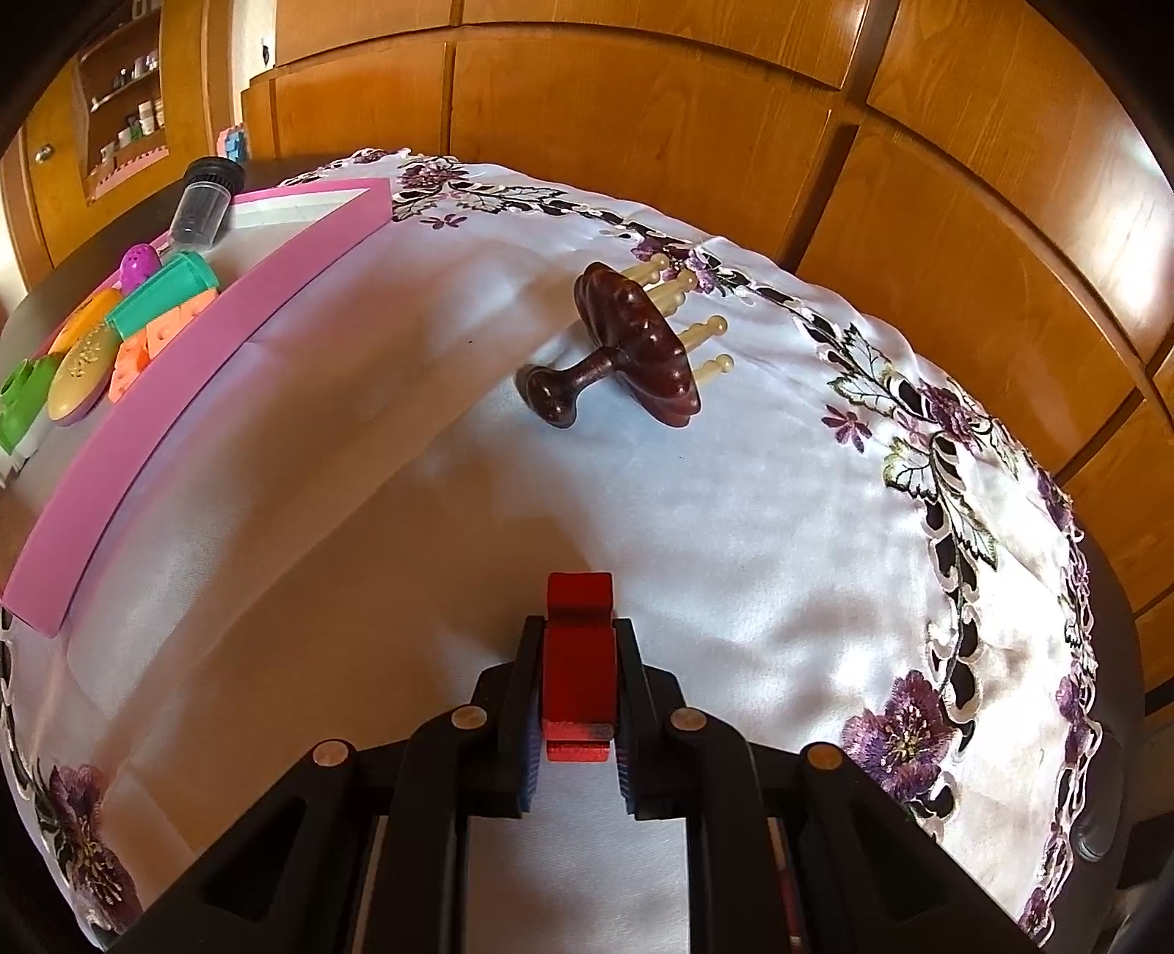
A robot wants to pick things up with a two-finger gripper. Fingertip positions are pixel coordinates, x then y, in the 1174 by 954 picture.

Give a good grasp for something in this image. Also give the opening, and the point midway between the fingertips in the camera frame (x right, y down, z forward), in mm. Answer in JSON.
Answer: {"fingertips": [[549, 307], [689, 440]], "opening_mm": 76, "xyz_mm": [12, -51, 148]}

